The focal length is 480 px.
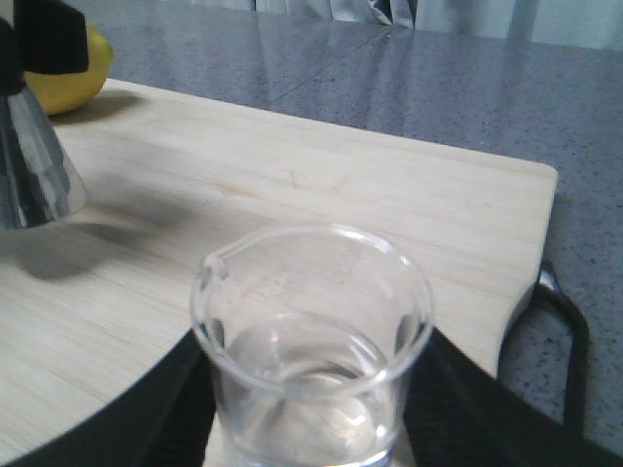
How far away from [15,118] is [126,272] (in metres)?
0.07

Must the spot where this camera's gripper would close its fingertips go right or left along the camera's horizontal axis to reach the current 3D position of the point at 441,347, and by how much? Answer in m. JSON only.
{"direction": "right", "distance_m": 0.025}

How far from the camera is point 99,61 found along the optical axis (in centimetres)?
31.2

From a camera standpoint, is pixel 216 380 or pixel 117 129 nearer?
pixel 216 380

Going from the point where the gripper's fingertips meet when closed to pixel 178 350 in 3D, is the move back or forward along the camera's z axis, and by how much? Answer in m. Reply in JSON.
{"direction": "back", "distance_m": 0.021}

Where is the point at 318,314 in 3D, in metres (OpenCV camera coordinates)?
(0.001, 0.025, 0.133)

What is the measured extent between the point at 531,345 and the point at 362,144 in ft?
0.49

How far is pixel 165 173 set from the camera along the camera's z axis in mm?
261

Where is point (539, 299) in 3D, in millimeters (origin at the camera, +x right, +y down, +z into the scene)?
(92, 31, 197)

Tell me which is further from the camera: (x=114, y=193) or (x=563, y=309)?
(x=114, y=193)

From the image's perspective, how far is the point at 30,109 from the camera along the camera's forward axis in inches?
6.79

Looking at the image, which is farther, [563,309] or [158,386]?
[563,309]

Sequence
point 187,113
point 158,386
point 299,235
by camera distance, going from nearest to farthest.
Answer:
point 158,386
point 299,235
point 187,113

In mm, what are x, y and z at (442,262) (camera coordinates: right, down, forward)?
(52, 16, 197)

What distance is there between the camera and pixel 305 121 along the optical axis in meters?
0.32

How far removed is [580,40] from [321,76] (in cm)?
29.4

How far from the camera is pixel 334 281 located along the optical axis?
0.13 metres

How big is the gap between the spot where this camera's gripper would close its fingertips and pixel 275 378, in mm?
21

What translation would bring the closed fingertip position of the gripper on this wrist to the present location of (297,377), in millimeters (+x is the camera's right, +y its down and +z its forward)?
(-6, 11, 15)

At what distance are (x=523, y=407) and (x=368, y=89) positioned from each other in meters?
0.37

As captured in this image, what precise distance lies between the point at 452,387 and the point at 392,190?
0.553 feet

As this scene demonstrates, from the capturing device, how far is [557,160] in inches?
12.01

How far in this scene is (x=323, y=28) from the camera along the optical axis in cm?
58.3

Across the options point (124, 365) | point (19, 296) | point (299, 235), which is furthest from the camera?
point (19, 296)

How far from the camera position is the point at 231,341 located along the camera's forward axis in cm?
12.2

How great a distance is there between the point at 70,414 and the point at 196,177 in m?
0.14

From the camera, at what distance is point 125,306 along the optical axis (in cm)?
17.8
